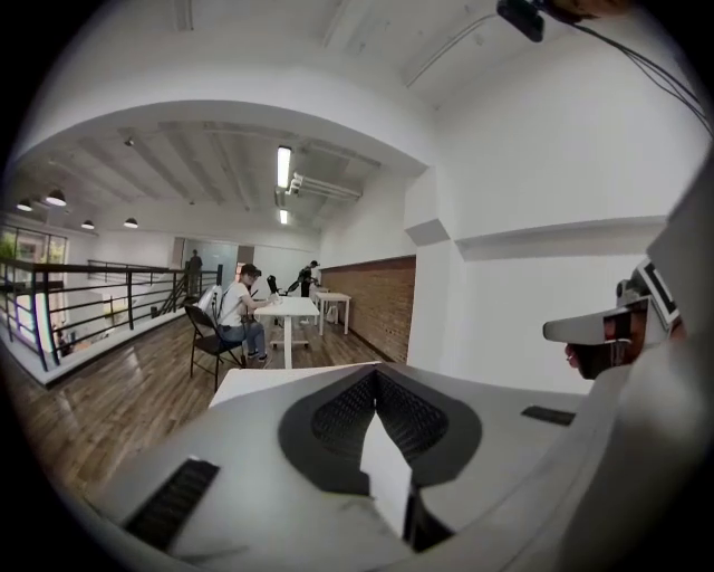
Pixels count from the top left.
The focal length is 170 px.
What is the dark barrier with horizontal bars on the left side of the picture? It is a black railing.
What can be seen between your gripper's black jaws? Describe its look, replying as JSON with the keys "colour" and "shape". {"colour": "white", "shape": "flat, narrow and pointed at the top"}
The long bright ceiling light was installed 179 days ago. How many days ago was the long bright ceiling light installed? The long bright ceiling light was installed 179 days ago.
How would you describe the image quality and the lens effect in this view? Slightly soft, with strong fisheye distortion and dark corners.
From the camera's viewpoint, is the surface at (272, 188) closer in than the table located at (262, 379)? no
